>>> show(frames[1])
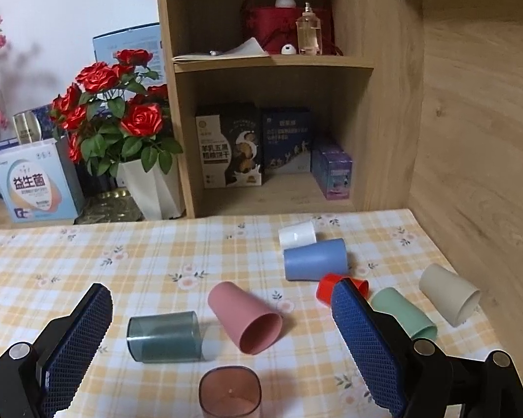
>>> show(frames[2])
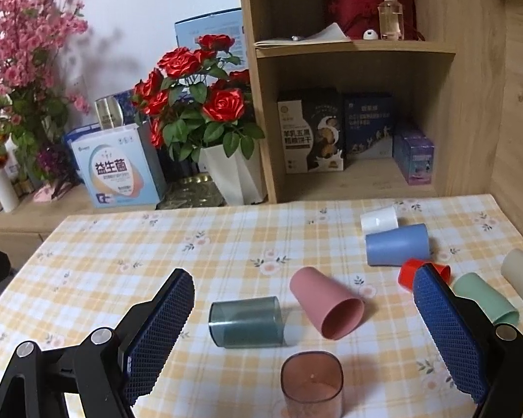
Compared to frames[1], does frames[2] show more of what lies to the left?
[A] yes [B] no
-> A
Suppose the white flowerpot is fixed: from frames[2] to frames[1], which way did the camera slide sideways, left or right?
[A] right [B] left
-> A
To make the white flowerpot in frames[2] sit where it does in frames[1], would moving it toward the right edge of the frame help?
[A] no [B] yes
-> A
